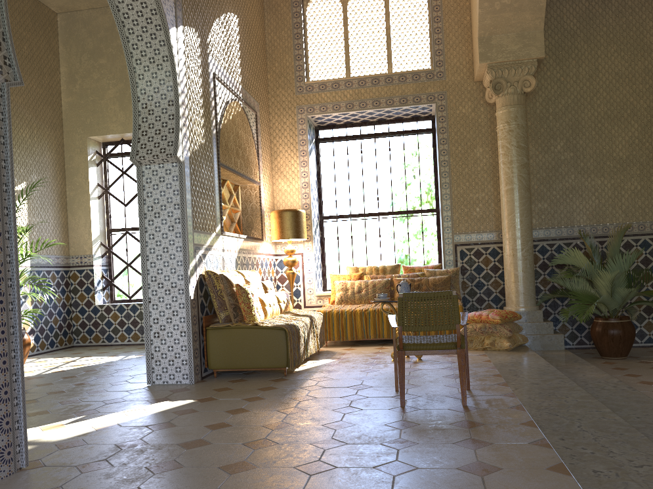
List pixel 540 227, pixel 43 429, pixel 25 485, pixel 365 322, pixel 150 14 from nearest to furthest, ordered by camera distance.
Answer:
pixel 25 485 → pixel 43 429 → pixel 150 14 → pixel 365 322 → pixel 540 227

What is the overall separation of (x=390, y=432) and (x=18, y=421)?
3096 millimetres

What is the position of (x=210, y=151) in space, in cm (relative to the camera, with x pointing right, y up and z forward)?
(-184, 148, 935)

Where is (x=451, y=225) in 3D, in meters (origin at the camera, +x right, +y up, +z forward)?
(2.66, 0.39, 12.42)

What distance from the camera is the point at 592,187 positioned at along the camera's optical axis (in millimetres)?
11971

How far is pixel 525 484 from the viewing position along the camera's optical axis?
3.72m

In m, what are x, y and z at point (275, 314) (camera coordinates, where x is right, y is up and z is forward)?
(-0.84, -1.17, 9.64)

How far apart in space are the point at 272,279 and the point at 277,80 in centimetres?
446

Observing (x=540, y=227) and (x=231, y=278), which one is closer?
(x=231, y=278)

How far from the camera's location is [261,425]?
5.59m

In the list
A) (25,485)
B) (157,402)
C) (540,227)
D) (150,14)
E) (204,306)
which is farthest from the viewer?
(540,227)

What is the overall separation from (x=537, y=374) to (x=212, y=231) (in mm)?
5216

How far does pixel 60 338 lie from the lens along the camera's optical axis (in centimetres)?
1331

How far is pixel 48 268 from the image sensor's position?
13098mm

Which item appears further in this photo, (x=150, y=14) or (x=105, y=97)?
(x=105, y=97)

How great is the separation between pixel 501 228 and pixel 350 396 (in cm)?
684

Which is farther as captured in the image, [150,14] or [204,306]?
[204,306]

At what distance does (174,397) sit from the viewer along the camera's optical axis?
23.5ft

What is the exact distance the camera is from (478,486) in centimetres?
374

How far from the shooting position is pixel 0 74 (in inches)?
187

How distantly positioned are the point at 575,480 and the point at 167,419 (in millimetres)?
4013

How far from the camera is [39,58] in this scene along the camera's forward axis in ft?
44.0

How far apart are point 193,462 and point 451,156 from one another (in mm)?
9462
